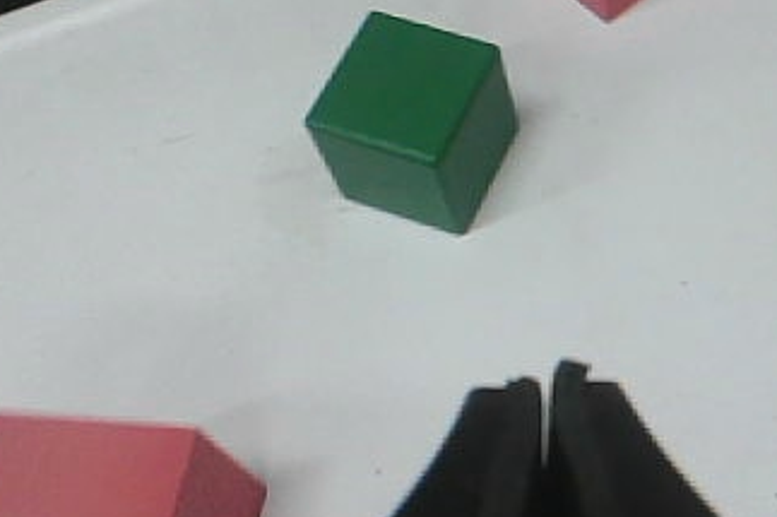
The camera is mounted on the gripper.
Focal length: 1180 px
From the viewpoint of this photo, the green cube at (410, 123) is 36 cm away.
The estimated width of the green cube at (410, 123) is 6 cm.
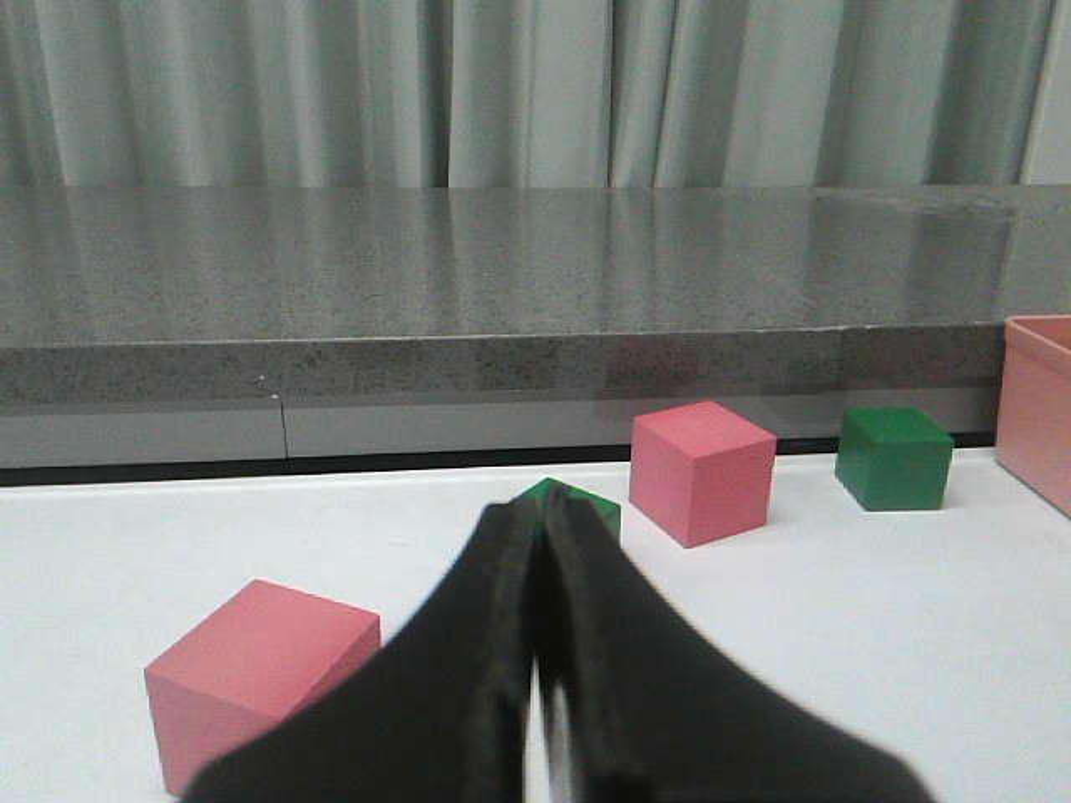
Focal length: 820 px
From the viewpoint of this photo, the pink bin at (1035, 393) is 52 cm away.
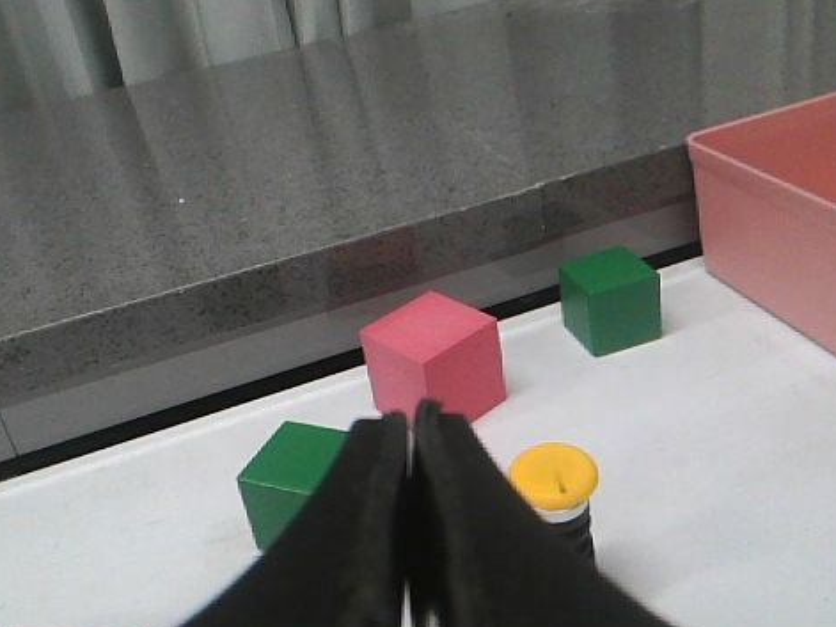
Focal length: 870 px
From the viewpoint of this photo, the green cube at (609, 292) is 54 cm away.
